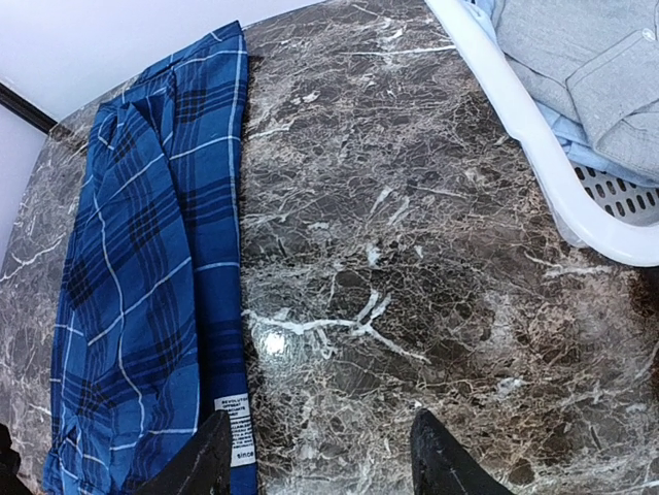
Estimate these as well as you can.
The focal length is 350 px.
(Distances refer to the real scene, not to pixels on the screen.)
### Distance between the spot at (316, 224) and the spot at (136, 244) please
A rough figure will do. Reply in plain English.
The distance of the spot at (316, 224) from the spot at (136, 244) is about 17 cm.

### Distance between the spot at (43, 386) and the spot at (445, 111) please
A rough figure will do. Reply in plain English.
The distance of the spot at (43, 386) from the spot at (445, 111) is about 53 cm.

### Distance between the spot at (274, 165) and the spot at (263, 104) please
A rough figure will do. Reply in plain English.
The distance of the spot at (274, 165) from the spot at (263, 104) is about 8 cm.

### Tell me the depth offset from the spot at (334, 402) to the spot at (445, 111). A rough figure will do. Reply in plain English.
The spot at (445, 111) is more remote from the camera than the spot at (334, 402) by 4 cm.

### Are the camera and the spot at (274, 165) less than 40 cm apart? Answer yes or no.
Yes.

